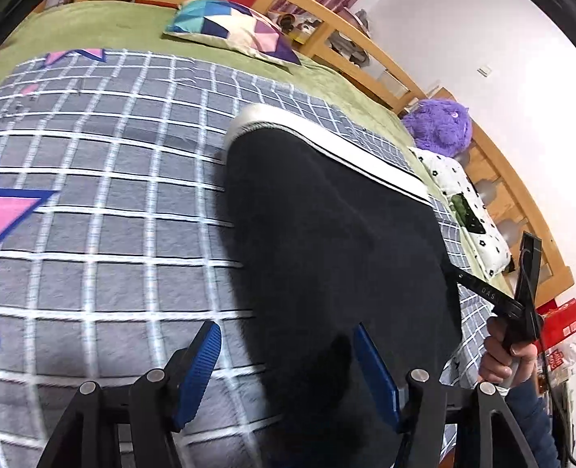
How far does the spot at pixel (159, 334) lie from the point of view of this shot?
4.5 in
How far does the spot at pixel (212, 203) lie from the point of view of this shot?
7.4 in
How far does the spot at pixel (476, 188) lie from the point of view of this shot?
41.1 in
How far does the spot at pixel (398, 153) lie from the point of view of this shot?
26.9 in
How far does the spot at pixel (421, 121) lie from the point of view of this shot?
43.6 in
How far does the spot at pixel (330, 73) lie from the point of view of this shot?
33.2 in
